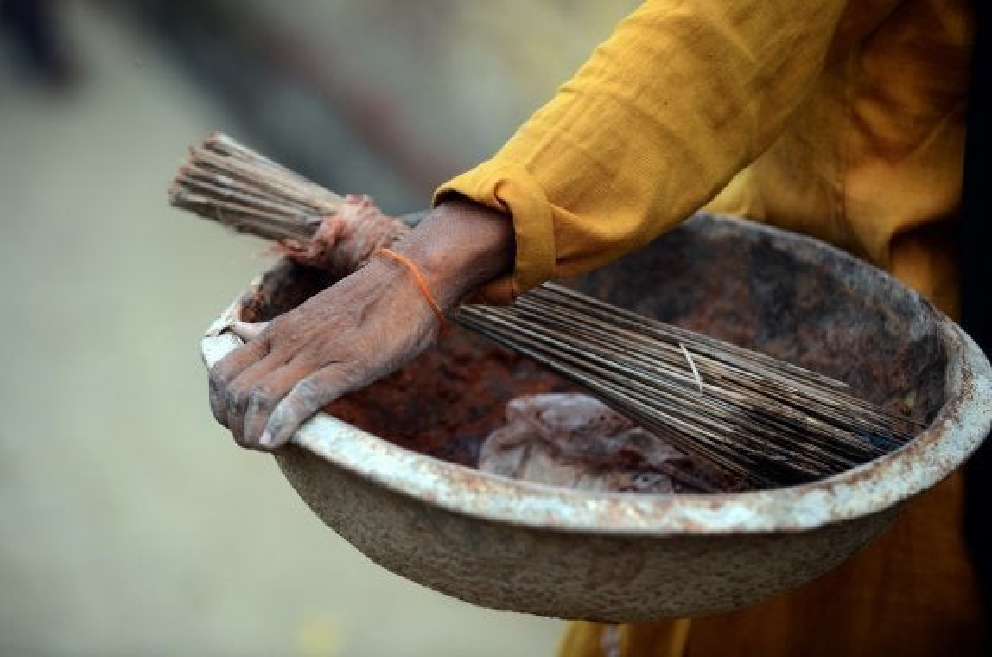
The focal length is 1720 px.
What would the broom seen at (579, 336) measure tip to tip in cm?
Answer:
about 47.1 centimeters
